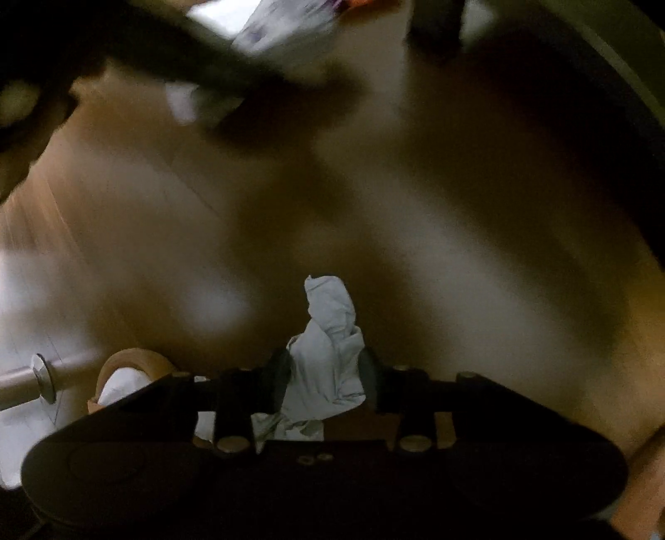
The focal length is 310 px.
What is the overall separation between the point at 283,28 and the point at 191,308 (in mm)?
222

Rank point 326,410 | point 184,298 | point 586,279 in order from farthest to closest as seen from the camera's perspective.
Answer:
1. point 184,298
2. point 586,279
3. point 326,410

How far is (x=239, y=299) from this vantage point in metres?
0.234

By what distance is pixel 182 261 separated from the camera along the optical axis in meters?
0.244

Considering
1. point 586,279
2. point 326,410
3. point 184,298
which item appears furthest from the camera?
point 184,298

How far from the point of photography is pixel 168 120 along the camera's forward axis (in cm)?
24.8

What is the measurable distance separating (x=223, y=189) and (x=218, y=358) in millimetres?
137

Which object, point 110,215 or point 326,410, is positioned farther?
point 110,215

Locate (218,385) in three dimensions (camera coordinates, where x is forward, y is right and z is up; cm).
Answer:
(8.4, -3.1, -3.0)

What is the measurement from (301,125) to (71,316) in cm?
33.7

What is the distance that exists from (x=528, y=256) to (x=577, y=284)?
51mm

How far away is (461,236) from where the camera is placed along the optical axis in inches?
7.88

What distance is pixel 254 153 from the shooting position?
0.753 feet

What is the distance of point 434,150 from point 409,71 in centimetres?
7.5

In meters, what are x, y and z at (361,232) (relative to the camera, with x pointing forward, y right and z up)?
(0.215, 0.025, 0.034)

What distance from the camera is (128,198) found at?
10.12 inches

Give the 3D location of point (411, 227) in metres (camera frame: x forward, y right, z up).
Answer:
(0.207, 0.059, 0.037)

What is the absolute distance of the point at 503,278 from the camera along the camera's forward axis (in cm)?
19.4

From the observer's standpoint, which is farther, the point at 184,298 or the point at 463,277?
the point at 184,298

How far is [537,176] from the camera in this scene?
18.5 cm

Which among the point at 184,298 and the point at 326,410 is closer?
the point at 326,410

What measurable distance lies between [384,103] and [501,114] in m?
0.095

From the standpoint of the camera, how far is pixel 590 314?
0.177 metres
